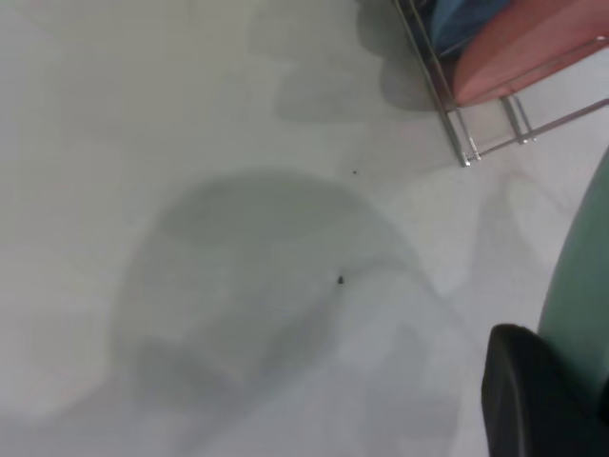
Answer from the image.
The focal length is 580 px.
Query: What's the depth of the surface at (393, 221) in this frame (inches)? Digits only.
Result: 13.4
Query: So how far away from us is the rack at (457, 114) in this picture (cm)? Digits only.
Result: 40.8
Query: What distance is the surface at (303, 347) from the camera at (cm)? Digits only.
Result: 28.0
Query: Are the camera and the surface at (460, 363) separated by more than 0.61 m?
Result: No
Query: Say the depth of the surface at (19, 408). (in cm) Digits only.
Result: 20.0
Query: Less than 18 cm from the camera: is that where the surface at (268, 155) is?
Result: No
